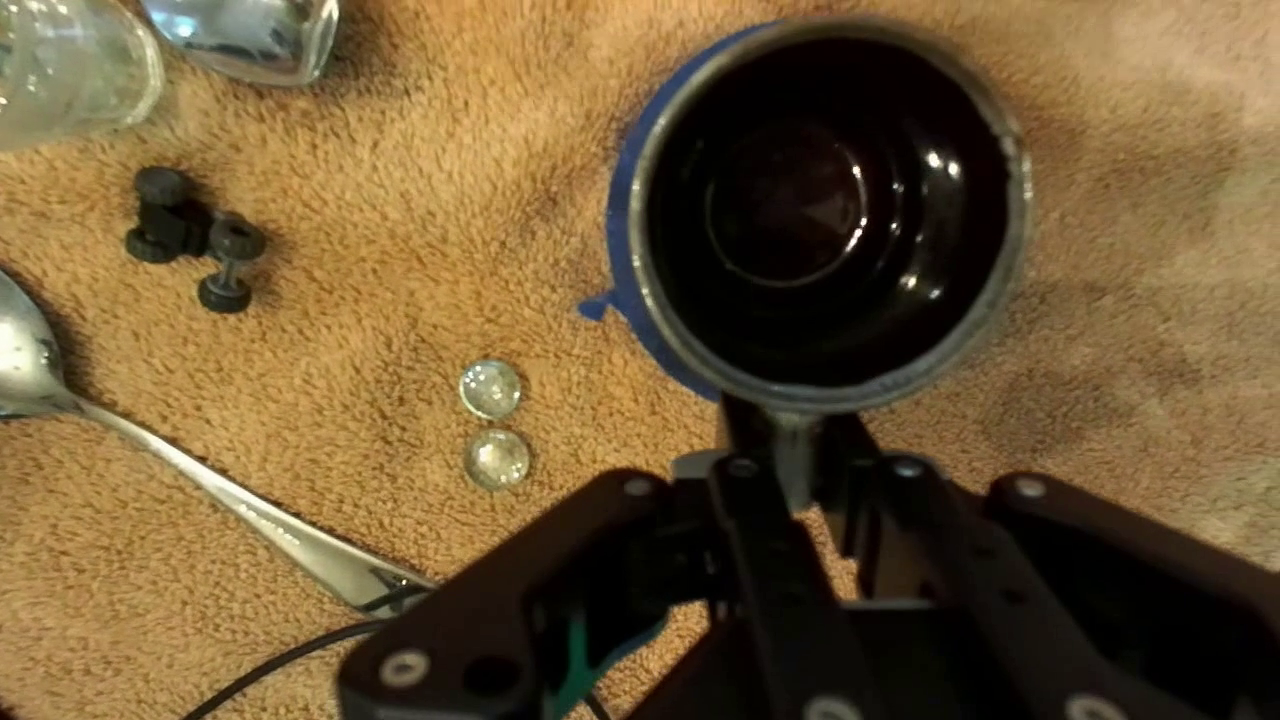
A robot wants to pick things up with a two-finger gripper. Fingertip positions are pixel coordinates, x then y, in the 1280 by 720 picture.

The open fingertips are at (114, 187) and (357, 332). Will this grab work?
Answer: No

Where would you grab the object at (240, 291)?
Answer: [[236, 355], [250, 167]]

